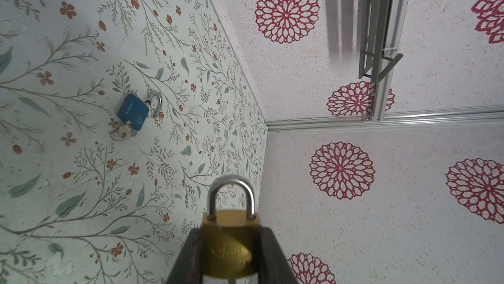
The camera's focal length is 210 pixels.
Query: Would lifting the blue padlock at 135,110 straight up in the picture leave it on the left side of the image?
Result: yes
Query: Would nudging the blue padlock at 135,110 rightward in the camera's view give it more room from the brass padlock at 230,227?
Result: no
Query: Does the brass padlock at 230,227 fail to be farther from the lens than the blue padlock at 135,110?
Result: yes
